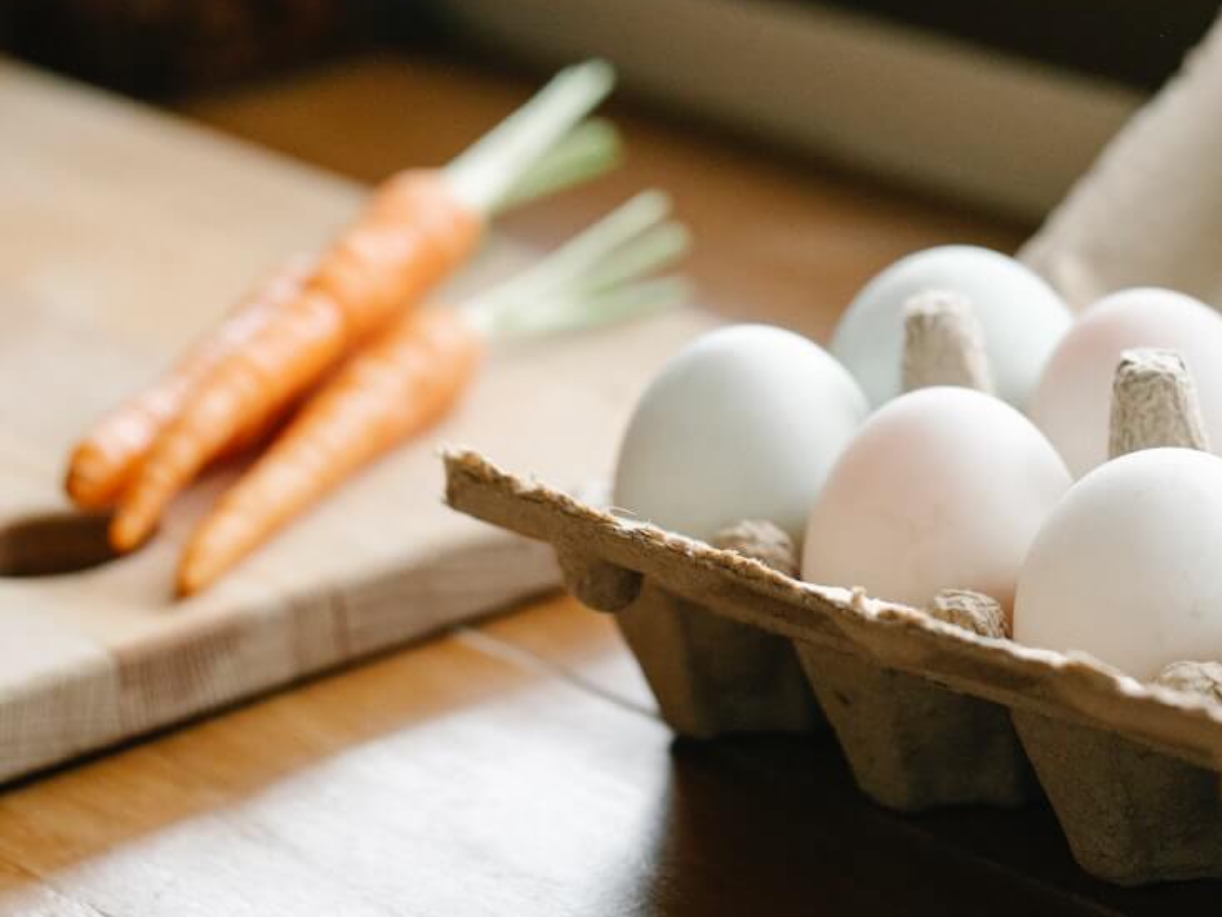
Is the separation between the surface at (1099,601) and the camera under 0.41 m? No.
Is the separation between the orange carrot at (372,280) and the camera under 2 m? Yes.
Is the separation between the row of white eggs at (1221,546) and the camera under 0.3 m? No.
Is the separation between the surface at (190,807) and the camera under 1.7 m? Yes.
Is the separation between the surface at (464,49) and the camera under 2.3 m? Yes.
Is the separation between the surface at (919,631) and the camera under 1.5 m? Yes.
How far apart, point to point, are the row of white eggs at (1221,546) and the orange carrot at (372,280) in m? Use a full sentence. The distance separating the row of white eggs at (1221,546) and the orange carrot at (372,280) is roughly 0.320 m.
